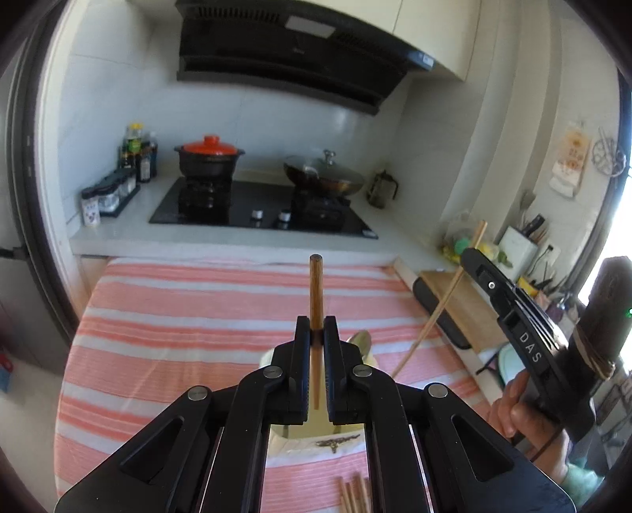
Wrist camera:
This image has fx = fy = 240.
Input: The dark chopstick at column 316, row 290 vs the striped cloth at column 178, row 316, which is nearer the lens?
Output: The dark chopstick
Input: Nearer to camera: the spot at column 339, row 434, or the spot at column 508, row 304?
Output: The spot at column 508, row 304
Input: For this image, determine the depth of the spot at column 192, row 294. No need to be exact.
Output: 0.49 metres
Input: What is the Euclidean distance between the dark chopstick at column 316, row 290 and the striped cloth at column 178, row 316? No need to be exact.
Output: 0.41 metres
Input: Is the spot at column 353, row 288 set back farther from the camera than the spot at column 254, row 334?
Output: Yes
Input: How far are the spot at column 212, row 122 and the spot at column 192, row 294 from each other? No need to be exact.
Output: 0.77 metres
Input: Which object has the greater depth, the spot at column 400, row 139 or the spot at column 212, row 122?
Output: The spot at column 400, row 139
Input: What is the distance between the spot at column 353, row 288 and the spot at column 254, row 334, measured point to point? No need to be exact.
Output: 0.31 metres
